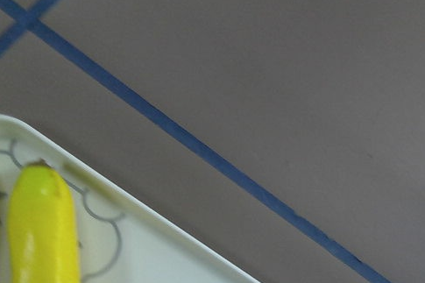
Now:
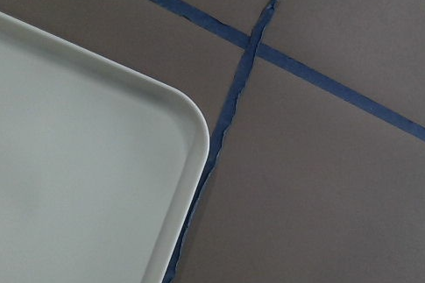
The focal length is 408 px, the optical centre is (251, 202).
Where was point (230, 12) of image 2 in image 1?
out of view
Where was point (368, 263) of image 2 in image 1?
out of view
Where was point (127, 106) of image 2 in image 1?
out of view
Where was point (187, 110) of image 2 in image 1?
out of view
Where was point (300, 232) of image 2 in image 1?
out of view
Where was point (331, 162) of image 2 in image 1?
out of view
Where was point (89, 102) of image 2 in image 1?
out of view
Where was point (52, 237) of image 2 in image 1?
out of view
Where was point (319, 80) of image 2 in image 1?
out of view
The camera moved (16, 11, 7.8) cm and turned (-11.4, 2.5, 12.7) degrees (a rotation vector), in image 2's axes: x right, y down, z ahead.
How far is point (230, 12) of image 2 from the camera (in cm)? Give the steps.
Match in image 1: out of view, so can't triangulate
Estimated depth ≈ 27.3 cm
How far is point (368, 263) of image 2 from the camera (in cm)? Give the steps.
Match in image 1: out of view, so can't triangulate
Estimated depth ≈ 31.0 cm
